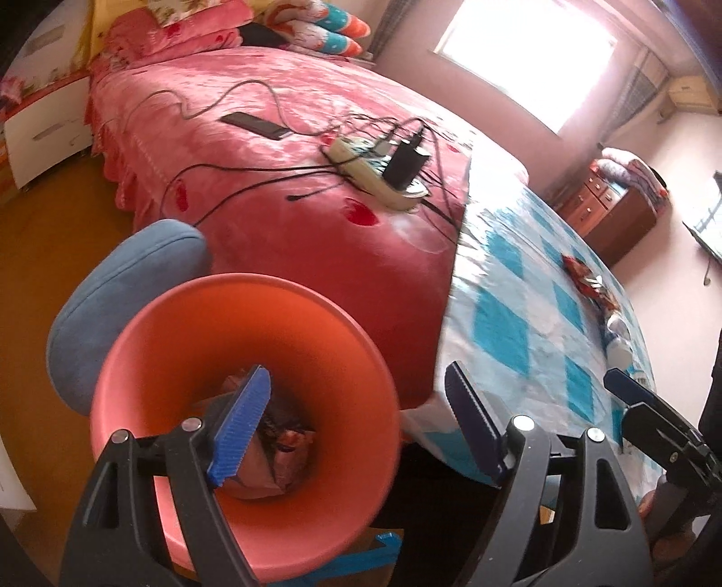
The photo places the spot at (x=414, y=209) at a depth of 0.417 m.
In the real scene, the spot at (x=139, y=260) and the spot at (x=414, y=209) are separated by 0.382 m, point to point.
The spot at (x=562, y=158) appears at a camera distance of 1.792 m.
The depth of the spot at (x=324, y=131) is 0.502 m.
